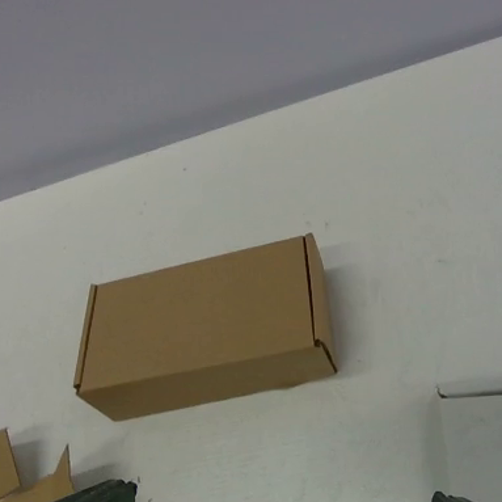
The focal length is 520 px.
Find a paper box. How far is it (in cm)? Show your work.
Pixel: (230, 325)
Edges: (77, 362), (326, 304)
Size in the image = √((326 − 77)² + (362 − 304)²) = 256 px
Real size ≈ 17.6 cm
Distance = focal length × real size / size in the image = 520 × 17.6 / 256 = 35.8 cm
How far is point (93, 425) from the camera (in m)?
0.385
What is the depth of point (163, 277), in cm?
37.1
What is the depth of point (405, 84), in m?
0.475
